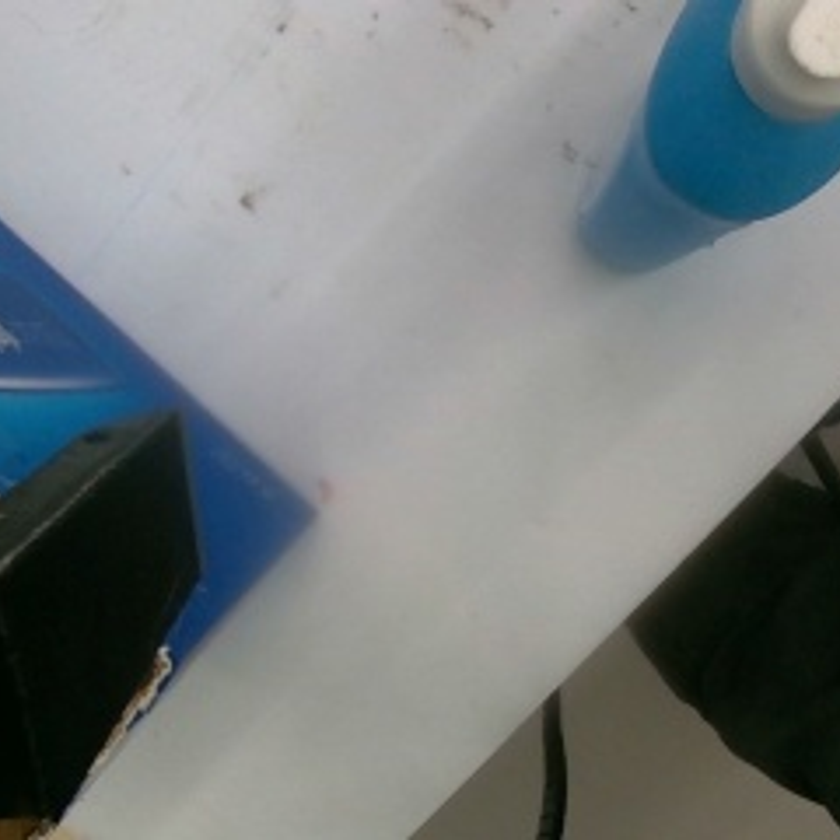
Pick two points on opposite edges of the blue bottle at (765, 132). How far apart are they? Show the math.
Physical size ≈ 4.7 cm
Opposite edges: (653, 77), (838, 169)
Size in pixels = √((838 − 653)² + (169 − 77)²) = 207 px
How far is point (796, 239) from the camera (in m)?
0.330
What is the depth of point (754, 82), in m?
0.153
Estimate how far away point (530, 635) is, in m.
0.360
